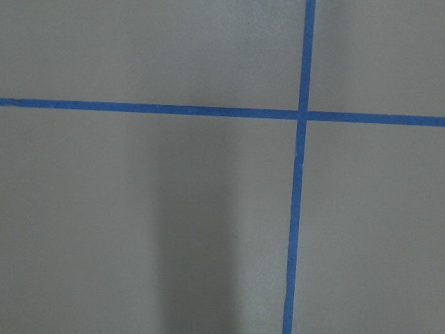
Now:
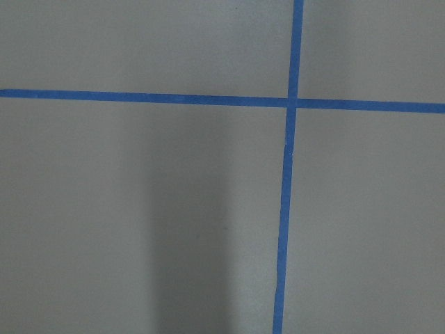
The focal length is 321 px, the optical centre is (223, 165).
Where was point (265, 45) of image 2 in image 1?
[277, 59]
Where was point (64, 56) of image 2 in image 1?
[79, 67]
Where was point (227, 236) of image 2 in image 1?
[238, 244]
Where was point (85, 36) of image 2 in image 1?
[101, 48]
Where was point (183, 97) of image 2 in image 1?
[196, 109]
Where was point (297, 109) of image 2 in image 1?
[308, 121]
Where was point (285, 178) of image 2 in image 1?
[295, 188]
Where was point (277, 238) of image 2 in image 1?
[287, 247]
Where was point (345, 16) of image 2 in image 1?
[354, 31]
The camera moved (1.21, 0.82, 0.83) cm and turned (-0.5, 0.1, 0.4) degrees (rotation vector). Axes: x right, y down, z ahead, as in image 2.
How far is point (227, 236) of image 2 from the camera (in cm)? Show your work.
Same point in image 1: (238, 244)
Lens distortion: small
Without the rotation = (238, 244) rotated by (0.5, -0.1, -0.4) degrees = (238, 241)
Disparity in x = 238 - 227 = 11 px
Pixels from centre = 238 - 223 = 15 px
Depth = (focal length * move right - pixels from centre * move ahead) / disparity = (321 * 1.21 - 15 * 0.83) / 11 = (388.41 - 12.45) / 11 = 375.96 / 11 = 34.2 cm
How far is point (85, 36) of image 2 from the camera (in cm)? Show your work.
Same point in image 1: (101, 48)
Lens distortion: small
Without the rotation = (101, 48) rotated by (0.5, -0.1, -0.4) degrees = (99, 46)
Disparity in x = 99 - 85 = 14 px
Pixels from centre = 99 - 223 = -124 px
Depth = (focal length * move right - pixels from centre * move ahead) / disparity = (321 * 1.21 - (-124) * 0.83) / 14 = (388.41 - (-102.92)) / 14 = 491.33 / 14 = 35.1 cm
